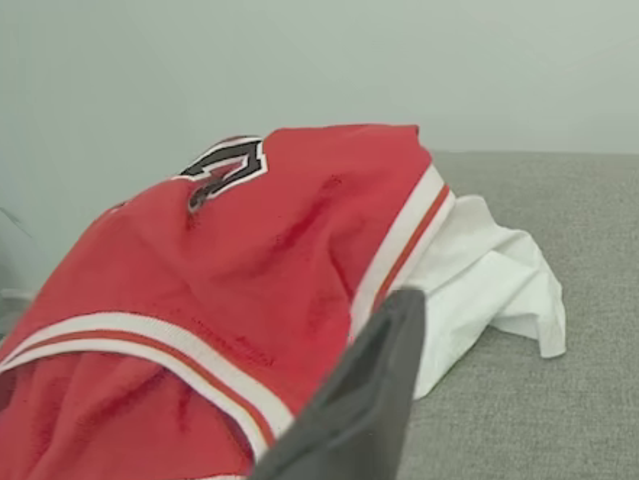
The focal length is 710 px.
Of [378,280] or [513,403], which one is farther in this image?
[378,280]

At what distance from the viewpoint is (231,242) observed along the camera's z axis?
0.281 metres

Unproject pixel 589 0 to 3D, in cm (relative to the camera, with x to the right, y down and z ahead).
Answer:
(21.3, -19.9, 55.2)

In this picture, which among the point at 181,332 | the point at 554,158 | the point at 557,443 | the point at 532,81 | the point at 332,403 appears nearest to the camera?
the point at 332,403

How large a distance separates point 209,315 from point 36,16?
1.923 feet

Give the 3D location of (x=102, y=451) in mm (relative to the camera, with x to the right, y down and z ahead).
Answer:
(-64, 66, 251)

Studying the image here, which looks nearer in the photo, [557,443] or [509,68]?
[557,443]

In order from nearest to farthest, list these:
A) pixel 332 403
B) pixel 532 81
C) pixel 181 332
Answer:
pixel 332 403
pixel 181 332
pixel 532 81

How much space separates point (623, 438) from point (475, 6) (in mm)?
453

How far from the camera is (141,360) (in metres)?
0.272

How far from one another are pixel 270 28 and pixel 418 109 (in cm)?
14.7

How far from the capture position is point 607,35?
559mm

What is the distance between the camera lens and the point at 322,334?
0.911 ft

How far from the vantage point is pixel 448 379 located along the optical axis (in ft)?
0.905

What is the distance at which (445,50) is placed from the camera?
0.625m

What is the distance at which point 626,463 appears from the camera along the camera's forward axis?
0.725 ft

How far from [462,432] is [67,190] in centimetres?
70.2

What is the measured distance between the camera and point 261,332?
0.903 feet

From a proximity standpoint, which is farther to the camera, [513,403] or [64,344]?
[64,344]

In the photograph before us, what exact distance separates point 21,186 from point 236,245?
0.675 metres

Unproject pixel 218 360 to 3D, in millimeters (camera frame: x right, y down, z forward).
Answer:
(-34, 42, 273)

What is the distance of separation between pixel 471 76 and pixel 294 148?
36.4 cm

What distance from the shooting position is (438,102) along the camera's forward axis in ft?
2.138
